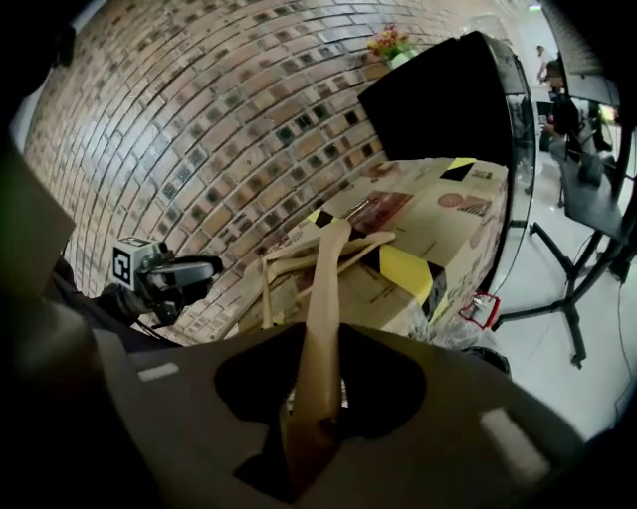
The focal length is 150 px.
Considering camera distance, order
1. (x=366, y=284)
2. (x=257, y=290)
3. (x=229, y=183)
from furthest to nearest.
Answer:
(x=229, y=183) > (x=257, y=290) > (x=366, y=284)

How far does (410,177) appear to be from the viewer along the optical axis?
29.9 centimetres

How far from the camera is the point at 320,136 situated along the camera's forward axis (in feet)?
1.301

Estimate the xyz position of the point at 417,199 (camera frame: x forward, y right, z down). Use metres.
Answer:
(0.244, 0.180, -0.098)

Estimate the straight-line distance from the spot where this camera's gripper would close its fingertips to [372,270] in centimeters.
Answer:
12.6

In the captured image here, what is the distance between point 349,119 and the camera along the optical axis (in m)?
0.388

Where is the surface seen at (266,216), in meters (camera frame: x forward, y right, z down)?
(0.468, -0.177, -0.116)

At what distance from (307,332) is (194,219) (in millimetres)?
521

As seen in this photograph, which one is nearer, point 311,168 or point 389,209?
point 389,209

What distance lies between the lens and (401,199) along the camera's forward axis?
271 millimetres

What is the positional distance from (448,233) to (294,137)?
45.2cm

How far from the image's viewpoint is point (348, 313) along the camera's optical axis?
0.573 feet

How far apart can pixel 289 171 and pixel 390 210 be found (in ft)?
1.058

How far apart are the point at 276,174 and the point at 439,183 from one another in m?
0.421

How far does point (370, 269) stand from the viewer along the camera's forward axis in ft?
0.669

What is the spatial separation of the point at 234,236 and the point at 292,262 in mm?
285

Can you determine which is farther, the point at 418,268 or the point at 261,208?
the point at 261,208

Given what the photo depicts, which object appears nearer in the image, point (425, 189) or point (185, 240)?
point (425, 189)

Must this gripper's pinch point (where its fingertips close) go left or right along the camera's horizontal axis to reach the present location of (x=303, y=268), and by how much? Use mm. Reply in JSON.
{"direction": "left", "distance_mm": 28}

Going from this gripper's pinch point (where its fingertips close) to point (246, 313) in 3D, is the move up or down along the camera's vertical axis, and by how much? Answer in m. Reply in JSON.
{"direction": "down", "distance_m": 0.066}

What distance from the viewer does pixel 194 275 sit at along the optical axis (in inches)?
7.03

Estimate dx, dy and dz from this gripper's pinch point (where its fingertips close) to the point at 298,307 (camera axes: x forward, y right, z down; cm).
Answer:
(11.9, -2.8, 3.4)

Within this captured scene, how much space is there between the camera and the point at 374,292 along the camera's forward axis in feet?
0.579

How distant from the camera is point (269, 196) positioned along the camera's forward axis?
44.2cm

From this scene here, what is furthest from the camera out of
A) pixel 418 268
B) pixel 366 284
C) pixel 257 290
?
pixel 257 290

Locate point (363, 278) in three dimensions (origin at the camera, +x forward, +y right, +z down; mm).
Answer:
(200, 59, 37)

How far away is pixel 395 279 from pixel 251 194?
447mm
